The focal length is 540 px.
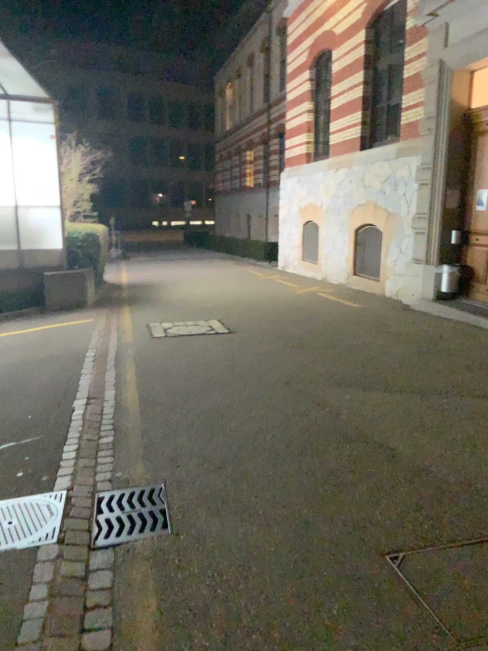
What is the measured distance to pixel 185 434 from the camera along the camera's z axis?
3.84m

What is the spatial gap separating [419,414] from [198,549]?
2.22 metres

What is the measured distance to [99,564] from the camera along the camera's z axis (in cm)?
243

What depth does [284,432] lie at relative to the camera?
3.83 metres

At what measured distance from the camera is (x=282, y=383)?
4973mm

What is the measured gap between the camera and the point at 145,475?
3252 millimetres

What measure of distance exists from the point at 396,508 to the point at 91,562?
4.98ft

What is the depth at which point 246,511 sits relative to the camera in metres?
2.81

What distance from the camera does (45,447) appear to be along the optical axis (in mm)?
3639

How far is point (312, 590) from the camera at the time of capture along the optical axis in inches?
86.7

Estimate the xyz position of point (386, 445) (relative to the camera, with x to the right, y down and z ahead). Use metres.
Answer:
(0.94, 0.83, 3.56)

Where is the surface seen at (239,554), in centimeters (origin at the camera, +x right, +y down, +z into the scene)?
(-2, 106, 245)

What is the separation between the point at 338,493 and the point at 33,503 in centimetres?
165

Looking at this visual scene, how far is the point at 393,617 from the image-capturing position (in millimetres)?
2043

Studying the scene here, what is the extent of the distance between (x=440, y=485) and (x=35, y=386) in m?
3.51

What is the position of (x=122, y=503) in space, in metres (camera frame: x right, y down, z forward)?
(-0.65, 1.00, 2.93)
